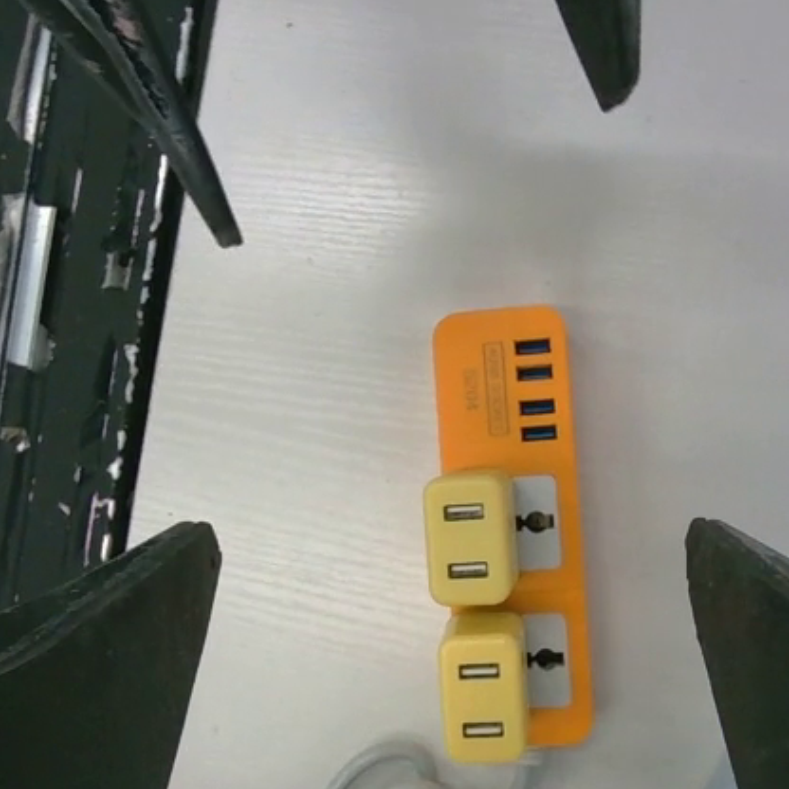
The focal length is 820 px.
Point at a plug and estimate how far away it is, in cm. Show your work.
Position in the image: (484, 640)
Endpoints: (482, 613), (482, 761)
Apparent size = 761 − 613 = 148 px
True size ≈ 4.4 cm
Depth = focal length × true size / apparent size = 820 × 4.4 / 148 = 24.4 cm
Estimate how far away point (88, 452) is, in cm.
34.7
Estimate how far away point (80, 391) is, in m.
0.348
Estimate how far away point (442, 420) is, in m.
0.299
